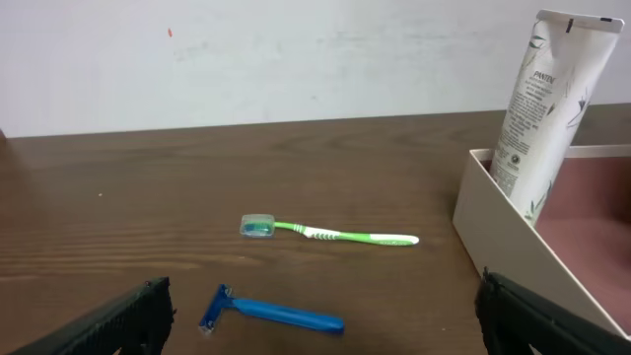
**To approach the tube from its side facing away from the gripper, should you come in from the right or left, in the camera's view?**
Right.

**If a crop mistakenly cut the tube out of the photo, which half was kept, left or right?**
Left.

